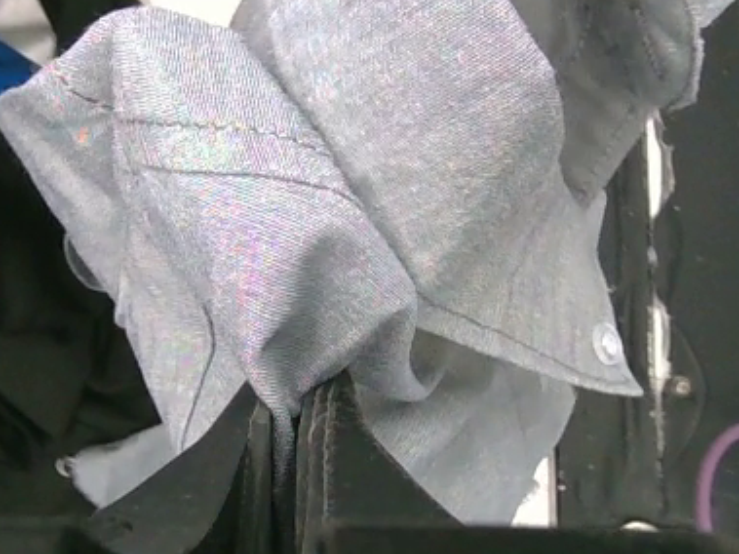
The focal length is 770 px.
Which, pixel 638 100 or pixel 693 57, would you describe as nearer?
pixel 693 57

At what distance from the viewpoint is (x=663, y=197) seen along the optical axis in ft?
1.569

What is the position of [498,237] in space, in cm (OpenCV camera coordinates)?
(2.4, -0.8, 14.7)

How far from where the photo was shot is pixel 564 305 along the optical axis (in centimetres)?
17.9

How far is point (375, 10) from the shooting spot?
122 millimetres

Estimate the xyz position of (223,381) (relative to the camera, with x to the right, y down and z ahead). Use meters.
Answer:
(-0.026, 0.019, 0.136)

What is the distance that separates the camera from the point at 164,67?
0.387ft

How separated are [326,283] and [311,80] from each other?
0.109 feet

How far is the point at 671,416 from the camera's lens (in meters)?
0.471

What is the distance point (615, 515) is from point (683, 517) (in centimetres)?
4.1

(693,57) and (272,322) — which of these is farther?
(693,57)

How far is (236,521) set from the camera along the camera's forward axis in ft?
0.257

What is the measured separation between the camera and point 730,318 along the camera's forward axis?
475 mm

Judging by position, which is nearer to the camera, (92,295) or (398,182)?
(398,182)

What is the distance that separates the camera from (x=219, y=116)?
117 millimetres

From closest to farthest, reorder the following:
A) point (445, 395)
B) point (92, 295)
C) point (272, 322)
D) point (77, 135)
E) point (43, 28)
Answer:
point (272, 322)
point (77, 135)
point (445, 395)
point (92, 295)
point (43, 28)

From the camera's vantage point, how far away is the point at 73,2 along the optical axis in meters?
0.449

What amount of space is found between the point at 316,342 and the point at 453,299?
0.032 meters

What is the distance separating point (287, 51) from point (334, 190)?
25 millimetres

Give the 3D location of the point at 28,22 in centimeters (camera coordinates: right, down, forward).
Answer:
(-21.2, -15.8, 46.7)

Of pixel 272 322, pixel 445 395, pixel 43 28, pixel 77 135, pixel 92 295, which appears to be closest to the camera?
pixel 272 322

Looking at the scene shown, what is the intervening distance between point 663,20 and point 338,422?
107mm

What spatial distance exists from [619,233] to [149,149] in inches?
15.97
